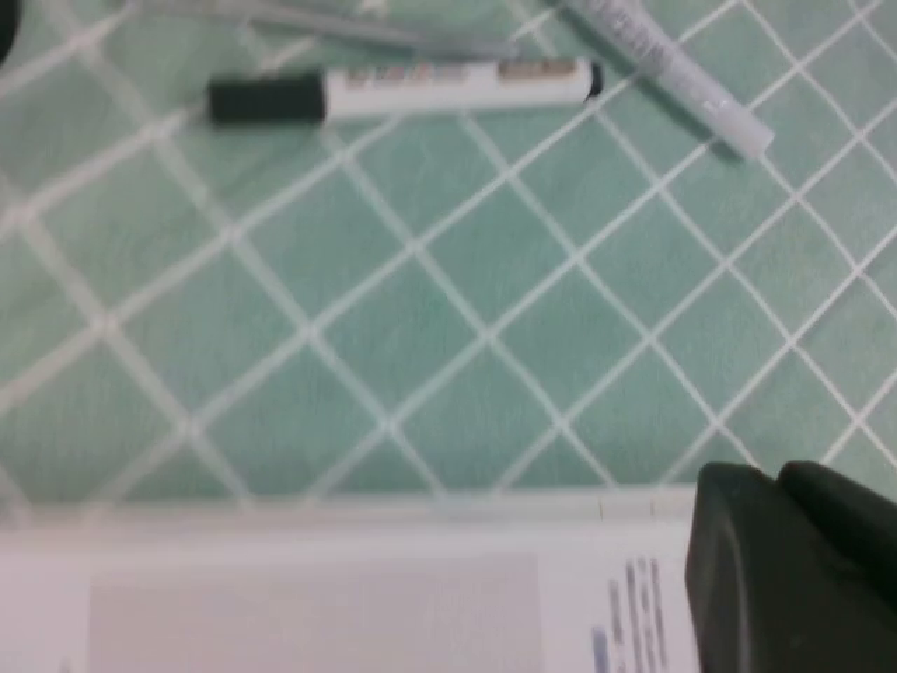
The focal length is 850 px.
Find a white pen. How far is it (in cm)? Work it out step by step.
Location: (318, 97)
Edge pixels: (209, 104), (601, 76)
Apparent size = sqrt((601 - 209)^2 + (104 - 76)^2) = 393 px
Actual size: about 13.6 cm
Distance = focal length * actual size / apparent size = 850 * 13.6 / 393 = 29.4 cm
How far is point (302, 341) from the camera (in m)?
0.262
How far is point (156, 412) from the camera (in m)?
0.246
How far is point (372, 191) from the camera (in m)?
0.281
